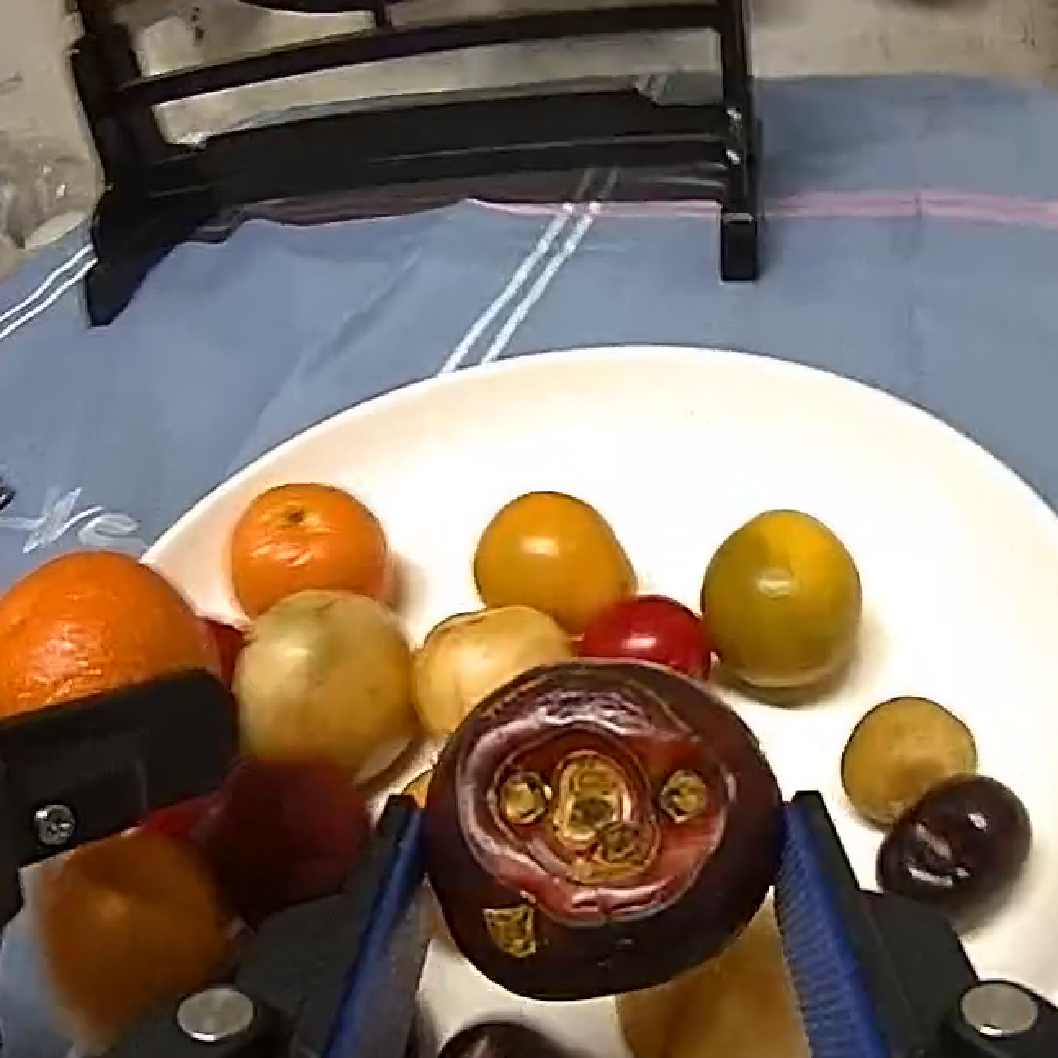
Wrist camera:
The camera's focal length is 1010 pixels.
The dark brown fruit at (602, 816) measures 40 mm across.
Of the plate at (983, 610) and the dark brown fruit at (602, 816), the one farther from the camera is the plate.
